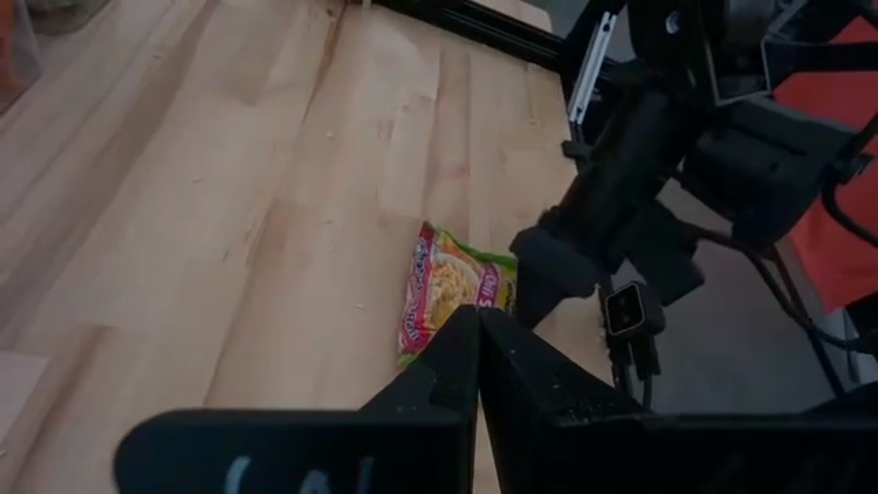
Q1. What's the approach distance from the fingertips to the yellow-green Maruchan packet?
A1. Approximately 10.6 inches.

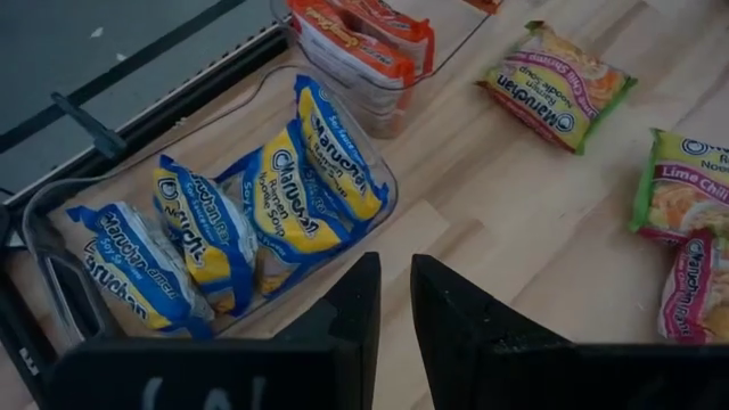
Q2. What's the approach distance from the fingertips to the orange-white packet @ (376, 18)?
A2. Approximately 10.8 inches.

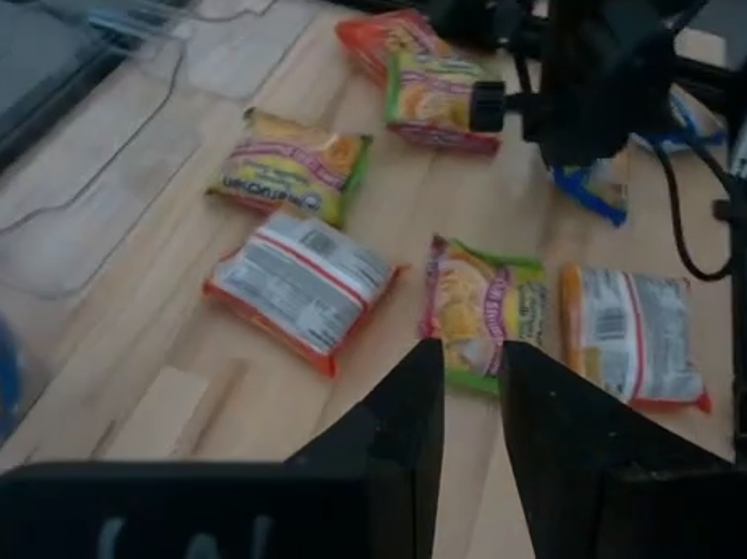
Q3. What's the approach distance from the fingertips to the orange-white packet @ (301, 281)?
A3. Approximately 12.1 inches.

